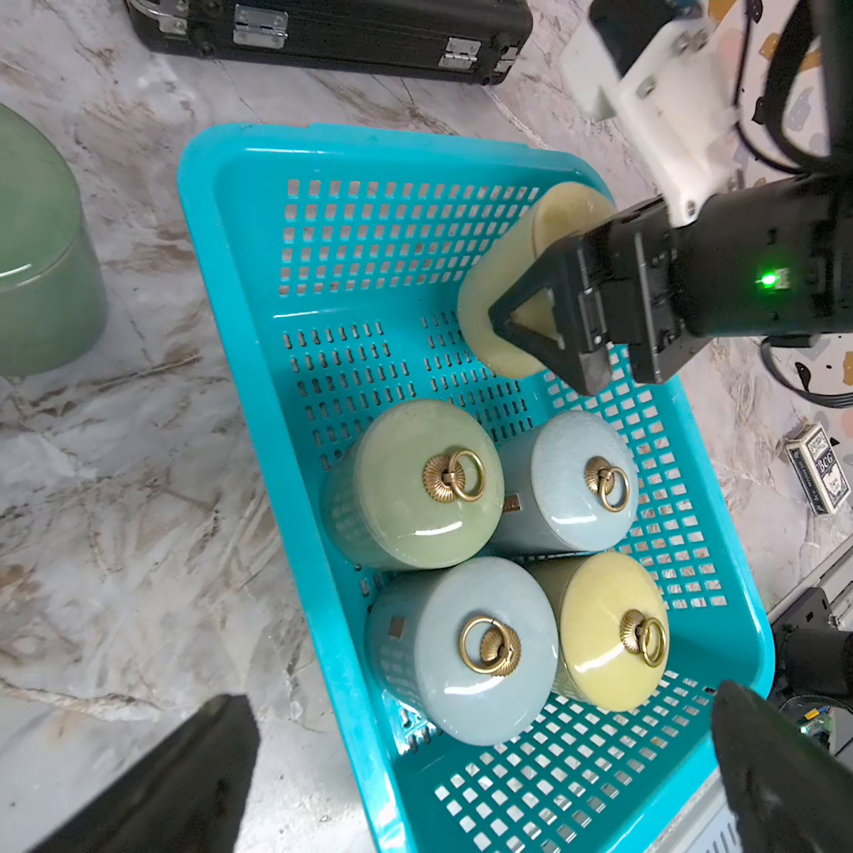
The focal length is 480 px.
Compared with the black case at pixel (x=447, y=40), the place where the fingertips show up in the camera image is lower.
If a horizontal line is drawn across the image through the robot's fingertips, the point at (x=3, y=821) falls below it.
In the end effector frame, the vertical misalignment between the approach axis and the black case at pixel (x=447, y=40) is 7.2 in up.
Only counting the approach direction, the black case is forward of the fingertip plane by 16.0 in.
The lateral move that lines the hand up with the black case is 1.2 in left.
